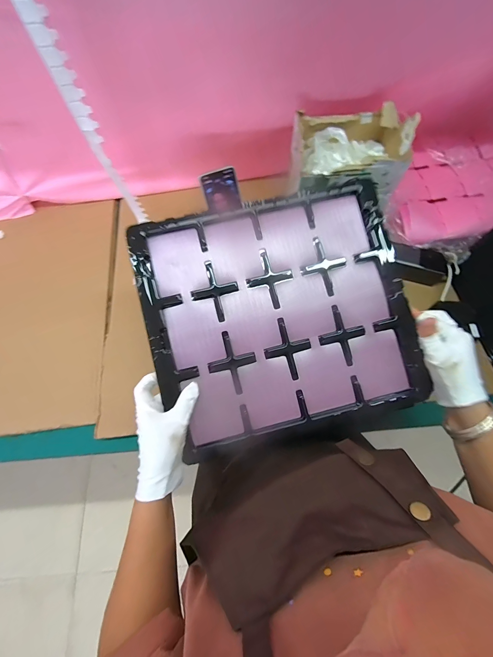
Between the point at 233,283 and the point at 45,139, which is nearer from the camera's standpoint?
the point at 233,283

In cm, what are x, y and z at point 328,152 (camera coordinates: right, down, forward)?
(15.4, -33.2, 52.9)

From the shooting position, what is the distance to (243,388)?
402 mm

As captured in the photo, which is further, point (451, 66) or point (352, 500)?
point (451, 66)

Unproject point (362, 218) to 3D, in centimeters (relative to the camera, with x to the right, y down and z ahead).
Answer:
(17.5, -16.7, 42.7)

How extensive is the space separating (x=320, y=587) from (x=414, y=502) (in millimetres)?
119

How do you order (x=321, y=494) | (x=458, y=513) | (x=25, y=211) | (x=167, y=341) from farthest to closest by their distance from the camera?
(x=25, y=211)
(x=167, y=341)
(x=321, y=494)
(x=458, y=513)

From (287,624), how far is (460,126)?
117.0 cm

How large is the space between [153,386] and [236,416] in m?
0.12

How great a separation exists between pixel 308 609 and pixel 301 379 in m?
0.24

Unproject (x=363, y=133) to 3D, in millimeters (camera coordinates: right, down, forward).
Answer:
(236, -395, 568)

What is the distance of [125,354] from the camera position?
1.980 feet

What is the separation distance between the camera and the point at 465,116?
79.7cm

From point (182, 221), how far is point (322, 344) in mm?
270

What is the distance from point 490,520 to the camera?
0.26 m

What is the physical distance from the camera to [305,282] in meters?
0.42

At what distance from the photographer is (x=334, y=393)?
1.342 feet

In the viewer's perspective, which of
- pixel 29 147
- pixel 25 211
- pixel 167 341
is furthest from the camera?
pixel 25 211

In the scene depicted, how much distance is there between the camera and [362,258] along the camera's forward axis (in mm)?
421

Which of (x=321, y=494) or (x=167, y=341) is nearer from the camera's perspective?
(x=321, y=494)

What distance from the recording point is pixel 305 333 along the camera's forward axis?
41.4 centimetres

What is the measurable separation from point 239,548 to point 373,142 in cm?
71.2

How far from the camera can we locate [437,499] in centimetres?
27.8
